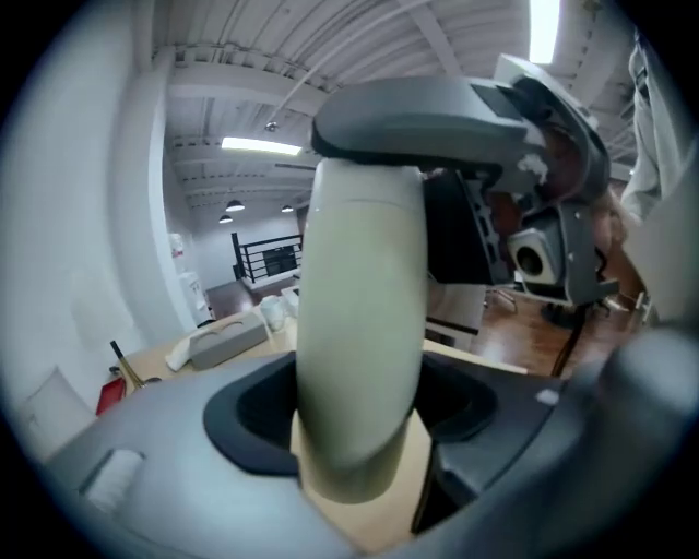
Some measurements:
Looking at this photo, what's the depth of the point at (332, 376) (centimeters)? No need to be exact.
6 centimeters
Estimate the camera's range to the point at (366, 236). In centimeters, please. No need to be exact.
6 centimeters
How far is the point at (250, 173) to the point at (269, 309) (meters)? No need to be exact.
4.89 meters
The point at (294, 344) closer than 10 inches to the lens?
Nope
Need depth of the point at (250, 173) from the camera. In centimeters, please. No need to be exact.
364 centimeters
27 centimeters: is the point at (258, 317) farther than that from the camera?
Yep
